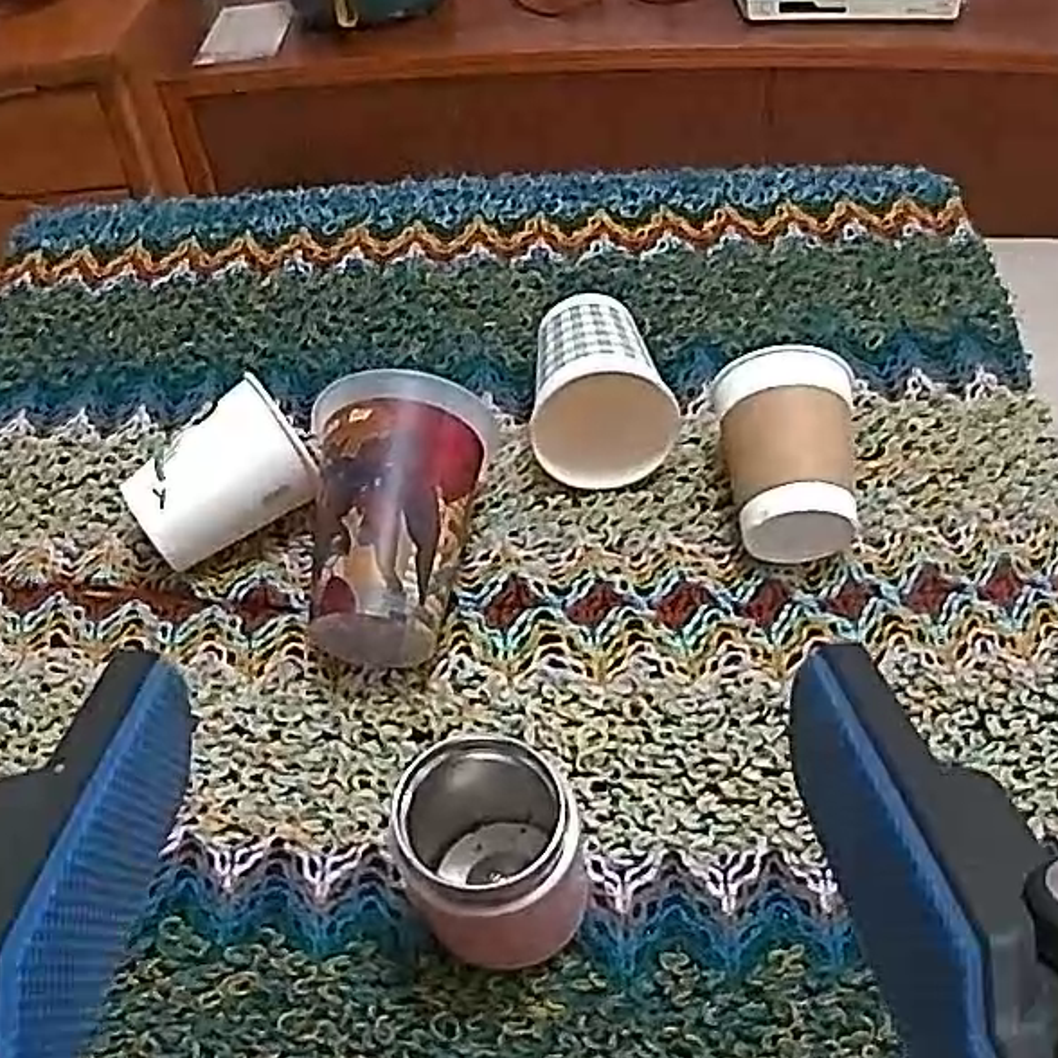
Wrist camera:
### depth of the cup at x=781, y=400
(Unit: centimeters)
About 49.8 cm

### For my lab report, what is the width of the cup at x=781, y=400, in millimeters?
About 60 mm

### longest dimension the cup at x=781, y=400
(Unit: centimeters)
About 10.1 cm

